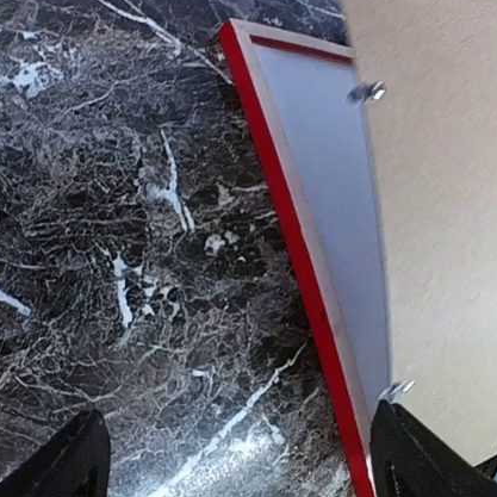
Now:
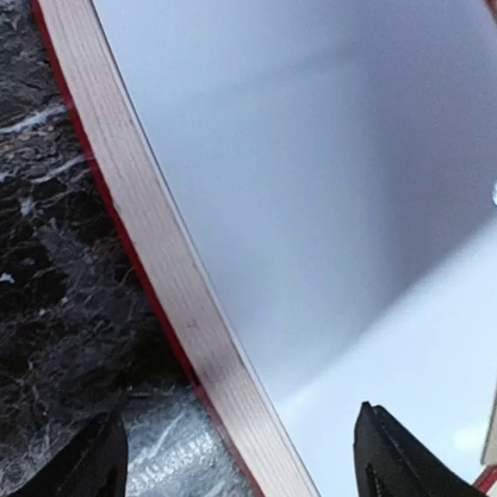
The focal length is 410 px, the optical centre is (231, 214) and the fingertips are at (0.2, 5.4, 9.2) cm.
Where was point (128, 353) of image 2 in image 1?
[288, 306]
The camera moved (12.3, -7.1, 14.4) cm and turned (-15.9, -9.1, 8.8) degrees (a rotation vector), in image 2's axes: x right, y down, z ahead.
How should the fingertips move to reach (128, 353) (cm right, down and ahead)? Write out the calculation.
Same point in image 1: (288, 306)
Lens distortion: large, but it mostly cancels out here
With the camera's turn undone = (288, 306) rotated by (15.9, 9.1, -8.8) degrees = (360, 177)
Disparity in x = 360 - 128 = 232 px
Pixels from centre = 360 - 231 = 129 px
Depth = (focal length · move right - pixels from centre · move ahead) / disparity = (410 · 12.3 - 129 · 14.4) / 232 = (5043 - 1857.6) / 232 = 3185.4 / 232 = 13.7 cm
Right of the camera ≈ -3.7 cm
Down from the camera ≈ 4.9 cm
Offset = (right, down, depth) - fingertips = (-3.7, 4.9, 13.7) - (0.2, 5.4, 9.2) = (-3.9, -0.5, 4.5) cm
Would closing now pinch that exact spot? no
